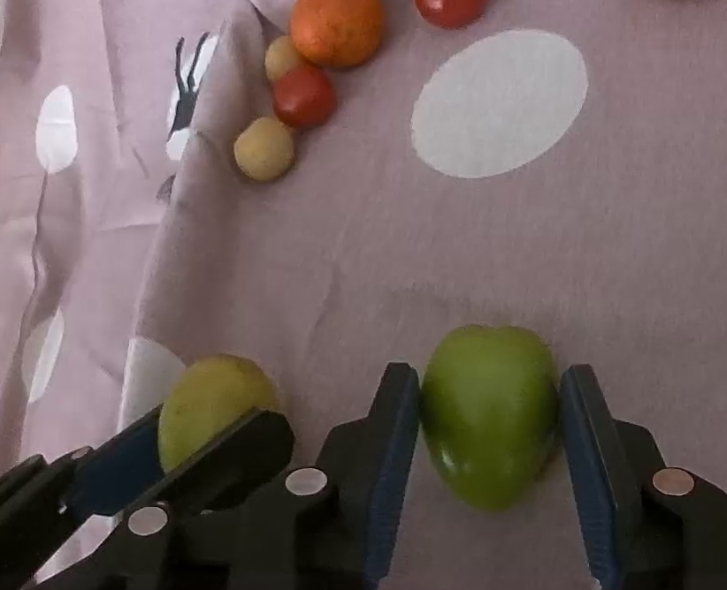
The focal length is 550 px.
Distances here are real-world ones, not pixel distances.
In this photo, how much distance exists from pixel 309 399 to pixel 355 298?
0.037 m

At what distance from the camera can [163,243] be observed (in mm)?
205

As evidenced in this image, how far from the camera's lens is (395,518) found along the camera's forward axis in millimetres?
87

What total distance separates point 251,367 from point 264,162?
9.4 cm

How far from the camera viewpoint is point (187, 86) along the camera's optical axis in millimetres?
290

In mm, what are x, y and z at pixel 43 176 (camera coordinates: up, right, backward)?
(86, -270, -388)

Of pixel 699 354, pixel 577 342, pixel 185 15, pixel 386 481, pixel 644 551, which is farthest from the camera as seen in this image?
pixel 185 15

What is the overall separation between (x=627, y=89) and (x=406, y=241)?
0.090m

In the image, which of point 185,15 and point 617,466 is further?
point 185,15

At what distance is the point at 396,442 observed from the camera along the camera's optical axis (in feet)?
0.318

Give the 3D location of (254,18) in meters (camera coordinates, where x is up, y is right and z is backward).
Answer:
(0.134, -0.061, -0.244)

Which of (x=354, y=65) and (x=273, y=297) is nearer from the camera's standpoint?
(x=273, y=297)

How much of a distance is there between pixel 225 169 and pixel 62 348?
16.4 centimetres

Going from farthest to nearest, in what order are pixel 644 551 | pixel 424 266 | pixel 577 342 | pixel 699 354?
pixel 424 266 > pixel 577 342 > pixel 699 354 > pixel 644 551

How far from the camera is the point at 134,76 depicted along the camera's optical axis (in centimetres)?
31.3

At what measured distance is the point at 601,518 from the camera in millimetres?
74

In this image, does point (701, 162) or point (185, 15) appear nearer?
point (701, 162)

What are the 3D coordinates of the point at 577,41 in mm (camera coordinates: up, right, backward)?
(94, 76, -173)

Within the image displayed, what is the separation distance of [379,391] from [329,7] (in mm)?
169

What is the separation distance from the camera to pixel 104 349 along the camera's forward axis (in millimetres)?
259

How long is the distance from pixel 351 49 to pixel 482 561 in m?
0.199

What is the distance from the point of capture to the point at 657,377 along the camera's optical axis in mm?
120

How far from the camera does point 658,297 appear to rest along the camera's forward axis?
127mm
